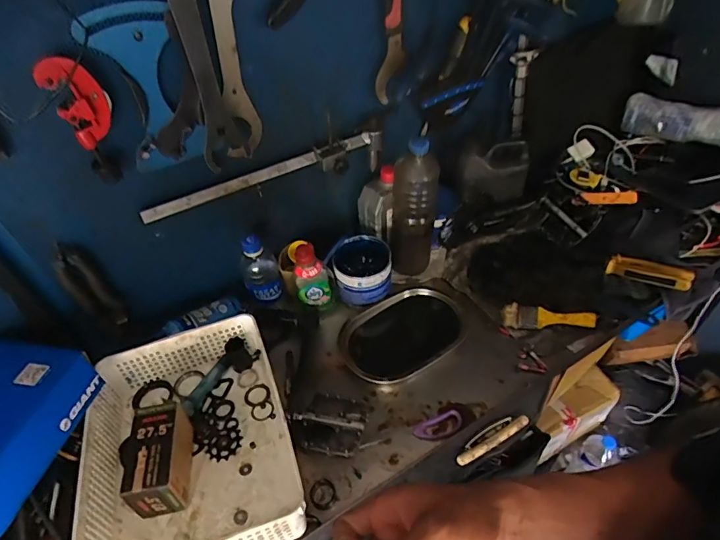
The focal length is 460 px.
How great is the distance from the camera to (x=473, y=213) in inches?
34.06

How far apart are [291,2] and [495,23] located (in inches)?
12.31

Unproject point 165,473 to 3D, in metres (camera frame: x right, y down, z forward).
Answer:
(-0.232, 0.243, 0.550)

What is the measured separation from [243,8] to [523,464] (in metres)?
0.868

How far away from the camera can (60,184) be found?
1.872 feet

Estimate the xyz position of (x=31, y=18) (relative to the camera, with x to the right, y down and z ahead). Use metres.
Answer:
(-0.332, -0.254, 0.467)

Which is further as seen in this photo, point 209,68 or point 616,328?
point 616,328

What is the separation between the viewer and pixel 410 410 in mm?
686

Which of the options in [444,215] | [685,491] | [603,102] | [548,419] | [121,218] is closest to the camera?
[685,491]

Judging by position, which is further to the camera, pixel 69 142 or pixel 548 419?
pixel 548 419

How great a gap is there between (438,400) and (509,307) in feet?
0.668

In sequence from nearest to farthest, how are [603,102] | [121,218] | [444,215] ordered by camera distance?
[121,218] < [444,215] < [603,102]

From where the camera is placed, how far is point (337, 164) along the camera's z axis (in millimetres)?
718

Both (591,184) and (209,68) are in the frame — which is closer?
(209,68)

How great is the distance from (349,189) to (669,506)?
628mm

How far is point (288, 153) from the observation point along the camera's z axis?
739 mm

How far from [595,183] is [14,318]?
3.317ft

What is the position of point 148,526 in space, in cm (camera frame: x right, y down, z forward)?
(-26.3, 31.9, 57.4)

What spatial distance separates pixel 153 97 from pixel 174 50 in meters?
0.063

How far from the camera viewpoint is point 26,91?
491 millimetres

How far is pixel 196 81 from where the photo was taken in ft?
1.893

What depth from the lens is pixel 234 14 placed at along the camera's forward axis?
1.902ft

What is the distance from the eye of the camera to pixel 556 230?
0.888 metres
